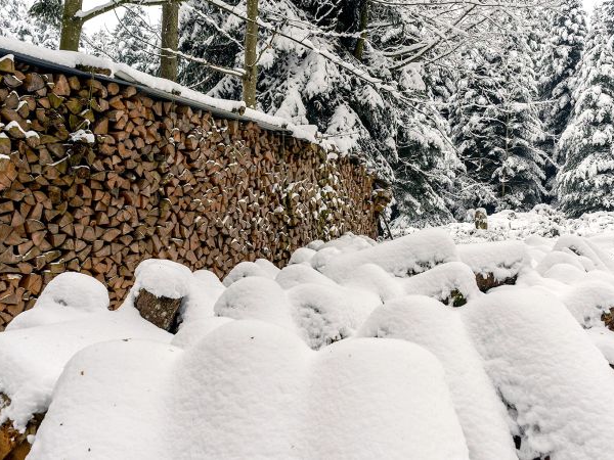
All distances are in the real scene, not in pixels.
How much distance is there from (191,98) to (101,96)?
2.59 ft

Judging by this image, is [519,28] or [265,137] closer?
[265,137]

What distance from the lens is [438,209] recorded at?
1077 cm

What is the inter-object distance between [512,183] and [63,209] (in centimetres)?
1761

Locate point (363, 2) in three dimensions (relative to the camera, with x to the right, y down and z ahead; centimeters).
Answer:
(98, -390, 803)

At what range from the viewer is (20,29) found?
19634mm

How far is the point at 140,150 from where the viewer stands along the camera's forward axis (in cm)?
372

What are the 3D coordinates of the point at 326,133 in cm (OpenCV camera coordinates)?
(33, -157, 763)

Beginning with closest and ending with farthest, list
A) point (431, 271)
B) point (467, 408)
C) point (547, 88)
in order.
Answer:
1. point (467, 408)
2. point (431, 271)
3. point (547, 88)

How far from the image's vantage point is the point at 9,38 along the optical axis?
2902mm

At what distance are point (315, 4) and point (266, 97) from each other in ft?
6.29

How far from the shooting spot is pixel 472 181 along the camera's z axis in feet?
45.3

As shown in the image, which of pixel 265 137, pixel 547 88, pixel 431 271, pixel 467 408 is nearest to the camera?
pixel 467 408

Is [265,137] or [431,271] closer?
[431,271]

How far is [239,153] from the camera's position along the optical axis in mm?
4797

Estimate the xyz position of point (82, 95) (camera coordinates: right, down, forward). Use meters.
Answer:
(-1.55, -0.93, 3.30)

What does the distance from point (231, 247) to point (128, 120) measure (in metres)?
1.64

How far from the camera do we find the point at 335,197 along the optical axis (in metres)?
6.88

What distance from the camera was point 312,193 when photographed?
245 inches

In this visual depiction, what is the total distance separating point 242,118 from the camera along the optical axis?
4769mm

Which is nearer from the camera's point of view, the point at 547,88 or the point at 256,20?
the point at 256,20

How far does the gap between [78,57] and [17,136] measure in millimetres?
665

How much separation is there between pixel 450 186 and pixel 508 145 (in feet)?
20.5
